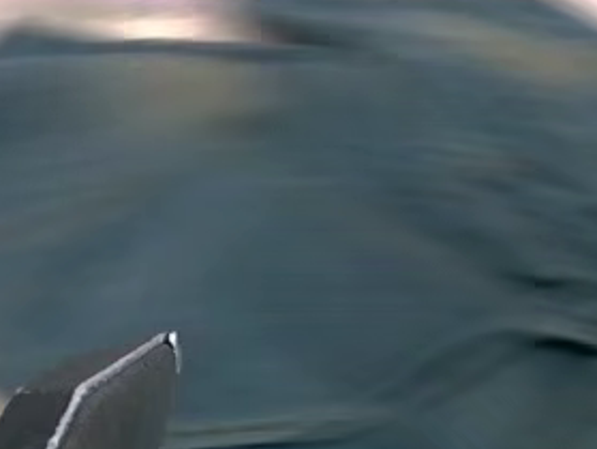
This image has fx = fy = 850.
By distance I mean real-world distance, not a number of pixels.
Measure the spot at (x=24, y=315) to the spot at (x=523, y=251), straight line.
Roughly 17.2 cm in a straight line.
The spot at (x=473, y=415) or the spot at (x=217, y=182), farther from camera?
The spot at (x=217, y=182).
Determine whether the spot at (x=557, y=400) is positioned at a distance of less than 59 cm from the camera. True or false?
true
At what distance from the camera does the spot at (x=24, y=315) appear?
26.7 cm from the camera.
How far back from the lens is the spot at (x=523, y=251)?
30.5 cm, roughly.
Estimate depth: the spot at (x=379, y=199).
That's 33.4 cm.
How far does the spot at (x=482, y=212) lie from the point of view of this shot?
32.6 cm from the camera.
